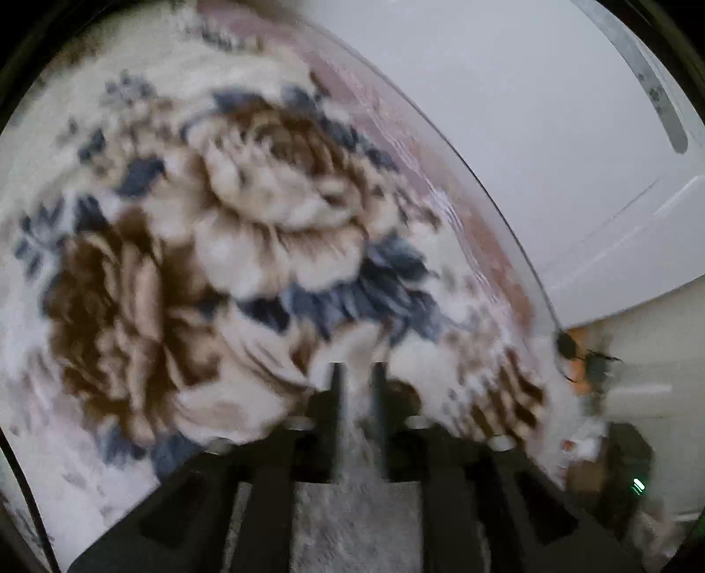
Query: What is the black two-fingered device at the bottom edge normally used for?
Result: Gripping and picking up objects
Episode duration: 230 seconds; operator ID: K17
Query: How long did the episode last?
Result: 230 seconds
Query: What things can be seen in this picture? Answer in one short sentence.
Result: There is a fabric with a large flower print, a smooth white panel, a black gripper, and a dark object with a small green light.
Query: For this image, determine the depth of the spot at pixel 381,71. No need to be exact. Answer in a sentence.
Result: In this image, the depth of the spot at pixel 381,71 is roughly 39 cm.
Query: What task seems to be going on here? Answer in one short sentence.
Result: The gripper is held over a flower-patterned fabric, perhaps to handle it, but the exact task isn't clear.
